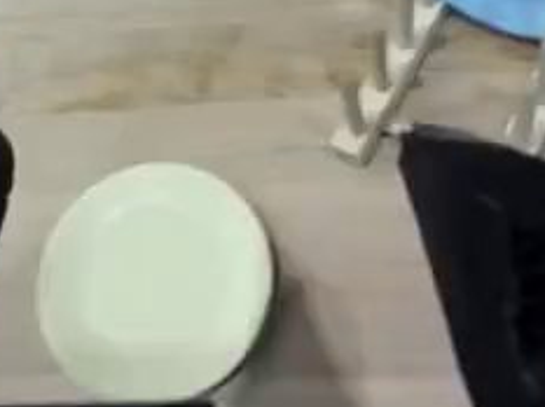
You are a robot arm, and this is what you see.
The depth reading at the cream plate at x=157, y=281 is 404 mm.
